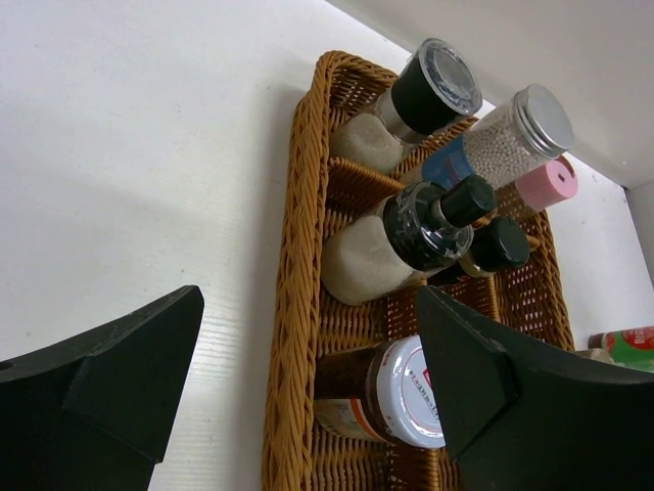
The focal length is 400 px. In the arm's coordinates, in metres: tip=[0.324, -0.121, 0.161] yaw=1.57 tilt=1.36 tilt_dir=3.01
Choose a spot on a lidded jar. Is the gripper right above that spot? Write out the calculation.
Lidded jar: at (409, 394)
Where the gripper would land: (197, 358)
Gap right in the picture ≈ 0.089 m
Gap up in the picture ≈ -0.027 m
Picture right, in the arm's axes = (cos(yaw), sin(yaw)) = (cos(1.57), sin(1.57)) = (0.001, 1.000)
Picture up, in the arm's axes = (-sin(yaw), cos(yaw)) = (-1.000, 0.001)
Move = gap right × picture right + gap up × picture up = 0.089 × (0.001, 1.000) + (-0.027) × (-1.000, 0.001) = (0.027, 0.089) m
New position = tip + move = (0.324, -0.121) + (0.027, 0.089) = (0.351, -0.032) m
Distance to move = √(0.027² + 0.089²) = 0.093 m
Lined up (within 0.02 m)? 0.093 ≥ 0.02, so no
